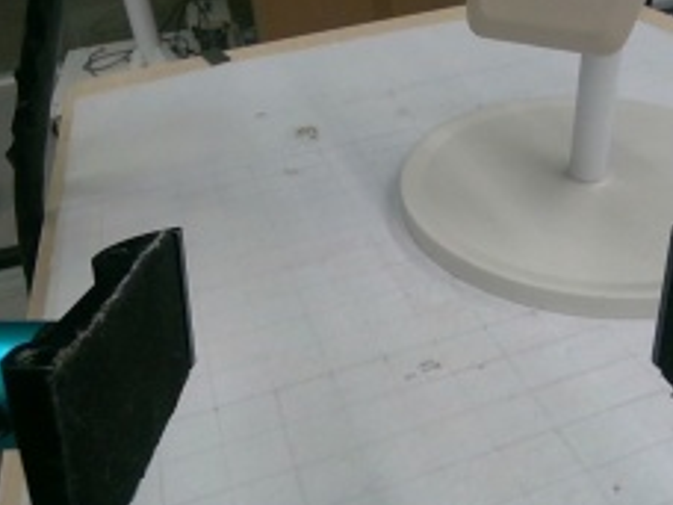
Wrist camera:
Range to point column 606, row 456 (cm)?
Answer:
22.3 cm
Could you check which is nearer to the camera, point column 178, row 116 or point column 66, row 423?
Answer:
point column 66, row 423
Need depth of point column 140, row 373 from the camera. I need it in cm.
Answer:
8.5 cm
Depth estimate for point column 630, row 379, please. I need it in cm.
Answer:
24.8 cm
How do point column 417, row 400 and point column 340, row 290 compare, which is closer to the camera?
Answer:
point column 417, row 400
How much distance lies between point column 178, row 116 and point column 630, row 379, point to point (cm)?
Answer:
38.7 cm
